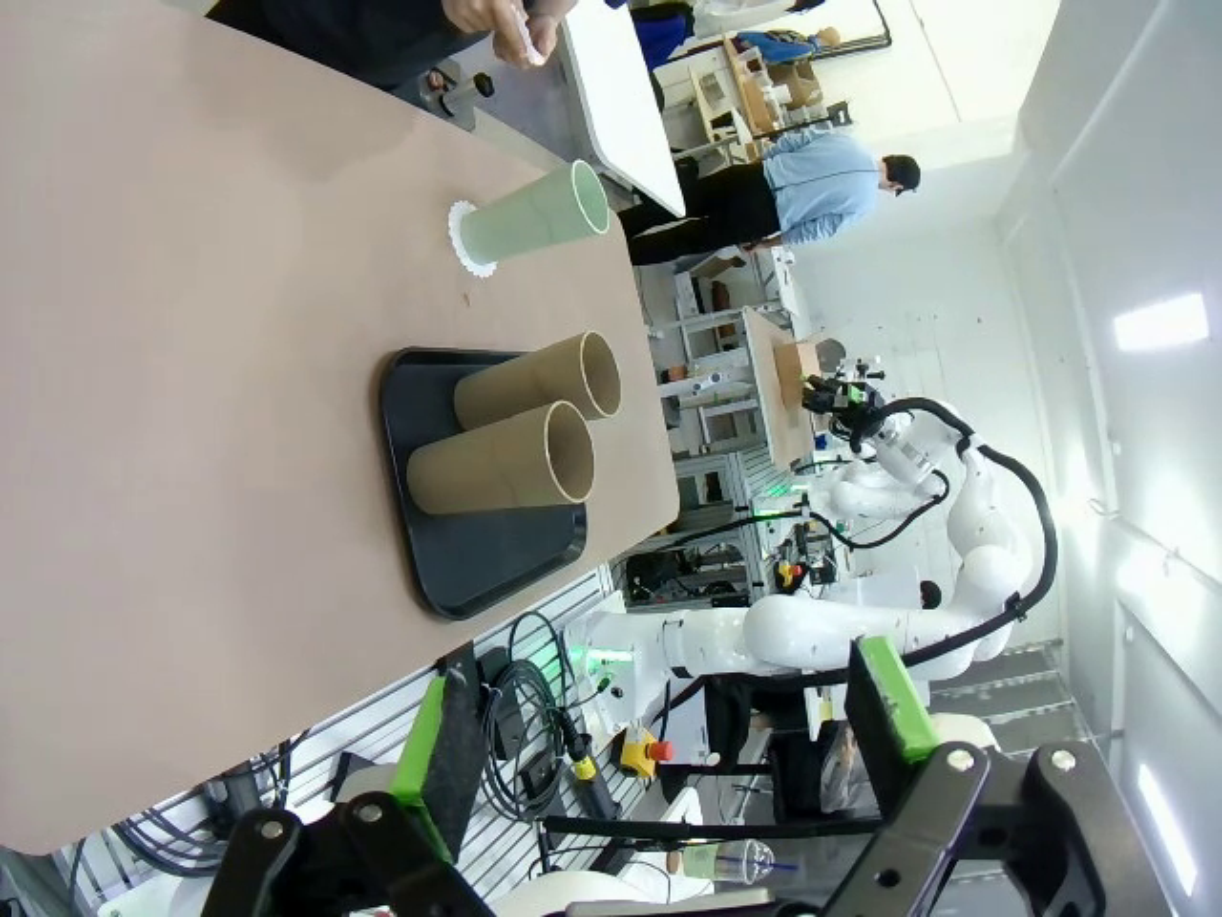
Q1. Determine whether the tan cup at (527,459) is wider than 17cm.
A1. No.

